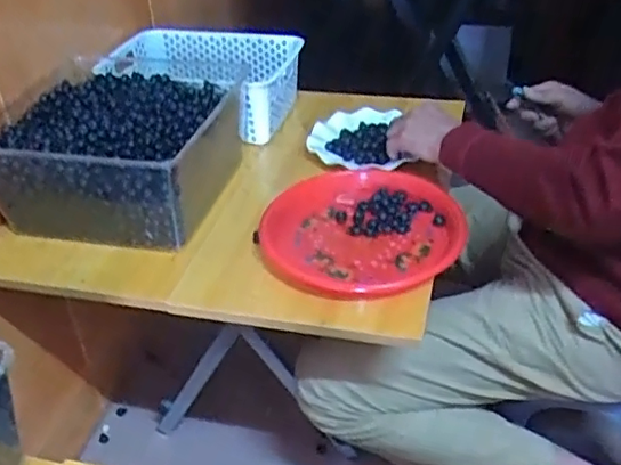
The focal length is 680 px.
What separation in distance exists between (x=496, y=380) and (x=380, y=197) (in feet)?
0.914

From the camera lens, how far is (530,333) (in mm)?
838

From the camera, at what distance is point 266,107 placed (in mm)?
1043

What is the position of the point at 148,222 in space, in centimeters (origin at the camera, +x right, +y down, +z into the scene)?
(-20.2, -1.2, 85.1)

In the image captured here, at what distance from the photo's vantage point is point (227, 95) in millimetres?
993

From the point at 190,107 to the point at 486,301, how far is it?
0.502 m

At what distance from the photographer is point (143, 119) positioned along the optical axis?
972mm

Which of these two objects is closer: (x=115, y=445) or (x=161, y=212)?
(x=161, y=212)

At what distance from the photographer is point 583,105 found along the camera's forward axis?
1035 mm

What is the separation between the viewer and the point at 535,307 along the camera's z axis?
0.845m

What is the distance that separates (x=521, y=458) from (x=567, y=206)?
1.290 ft

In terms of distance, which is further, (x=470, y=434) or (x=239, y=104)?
(x=239, y=104)

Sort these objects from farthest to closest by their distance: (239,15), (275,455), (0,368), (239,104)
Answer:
(239,15) → (275,455) → (239,104) → (0,368)

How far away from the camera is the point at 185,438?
1.216 metres

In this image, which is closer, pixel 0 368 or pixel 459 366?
pixel 0 368

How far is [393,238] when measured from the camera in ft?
2.799

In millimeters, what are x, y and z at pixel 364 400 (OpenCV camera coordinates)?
(71, 219, 882)

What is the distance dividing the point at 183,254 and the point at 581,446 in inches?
27.49

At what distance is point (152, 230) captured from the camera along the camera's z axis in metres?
0.860

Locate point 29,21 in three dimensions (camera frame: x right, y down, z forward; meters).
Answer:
(-0.501, -0.377, 1.215)

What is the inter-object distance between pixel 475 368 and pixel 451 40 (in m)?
1.368

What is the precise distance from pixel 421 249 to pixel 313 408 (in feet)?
0.852

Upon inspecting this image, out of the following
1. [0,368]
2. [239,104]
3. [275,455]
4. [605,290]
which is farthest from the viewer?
[275,455]
